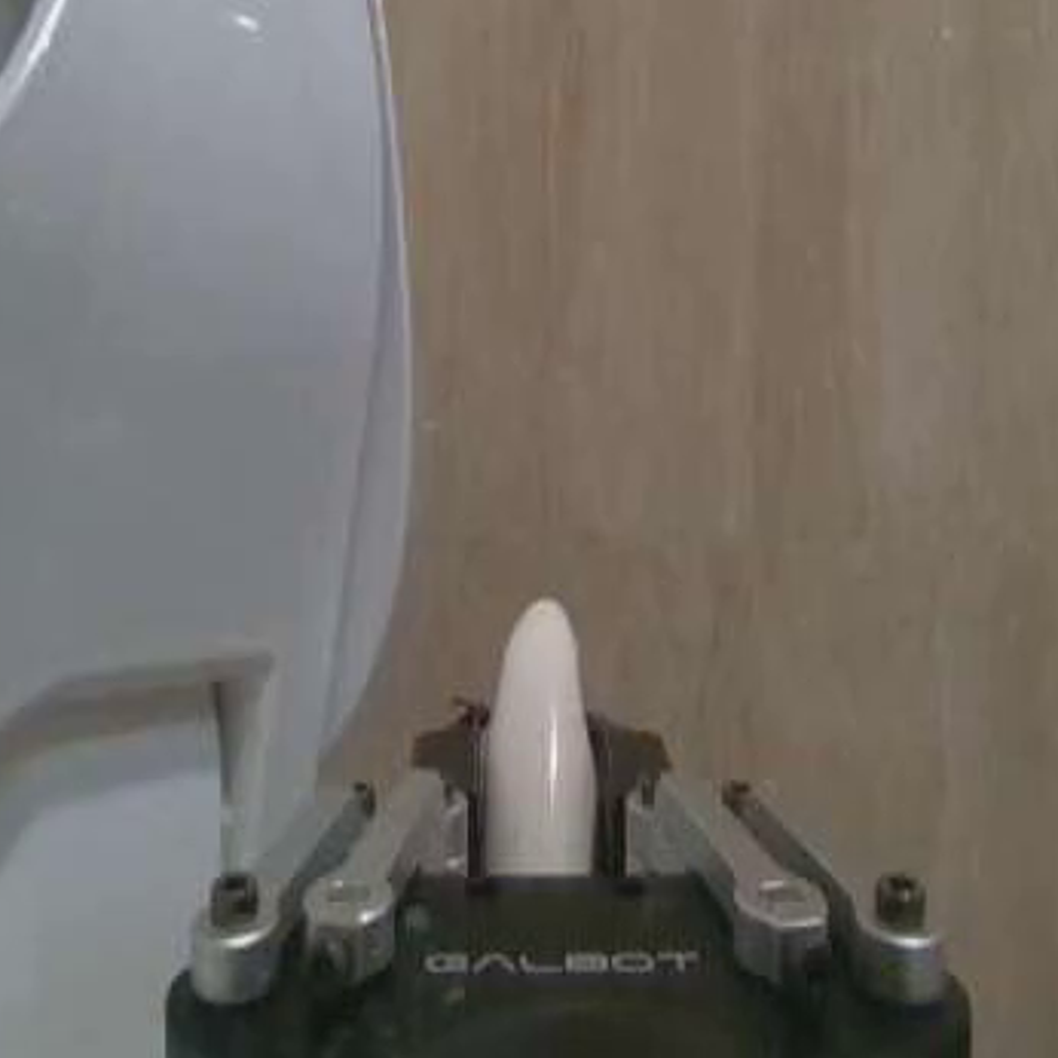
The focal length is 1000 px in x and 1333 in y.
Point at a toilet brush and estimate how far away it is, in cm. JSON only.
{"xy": [542, 729], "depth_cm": 18.4}
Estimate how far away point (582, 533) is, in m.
0.54
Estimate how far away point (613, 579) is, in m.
0.53
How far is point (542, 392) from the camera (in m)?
0.56
